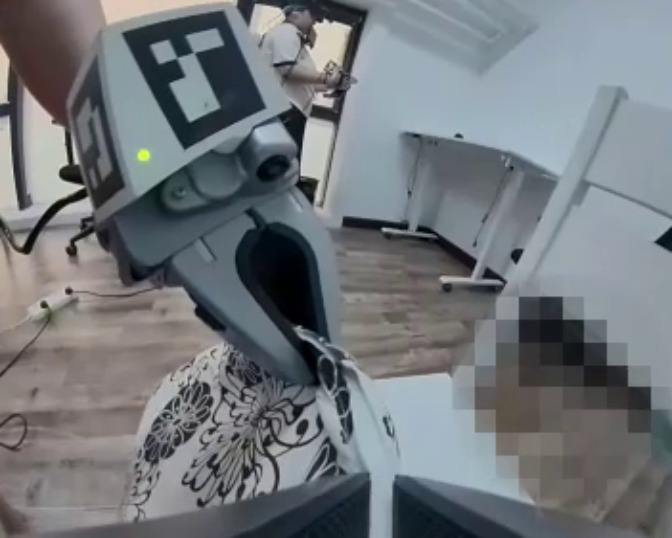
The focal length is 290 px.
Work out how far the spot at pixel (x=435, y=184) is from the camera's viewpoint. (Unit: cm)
I'd say 254.0cm.
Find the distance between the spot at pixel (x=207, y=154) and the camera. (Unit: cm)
Roughly 11.9cm from the viewpoint.
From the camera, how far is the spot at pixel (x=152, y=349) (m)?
Looks like 0.939m.
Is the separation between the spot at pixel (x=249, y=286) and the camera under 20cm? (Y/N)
Y
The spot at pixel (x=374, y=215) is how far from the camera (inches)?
The camera is 102.9in from the spot at pixel (x=374, y=215).
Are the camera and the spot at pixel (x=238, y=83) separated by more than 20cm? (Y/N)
N
